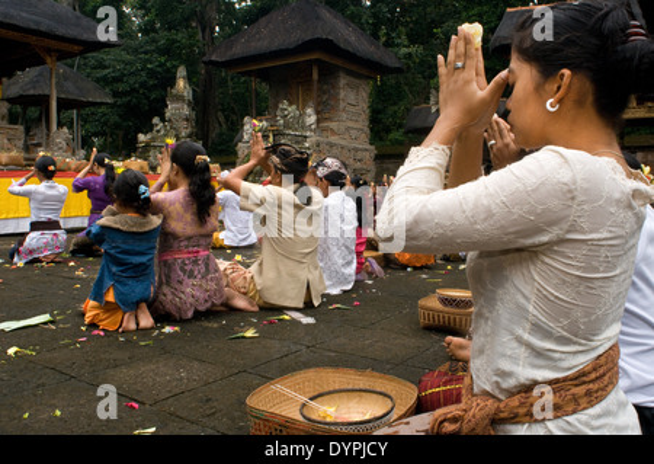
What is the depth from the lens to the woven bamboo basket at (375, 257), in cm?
800.8
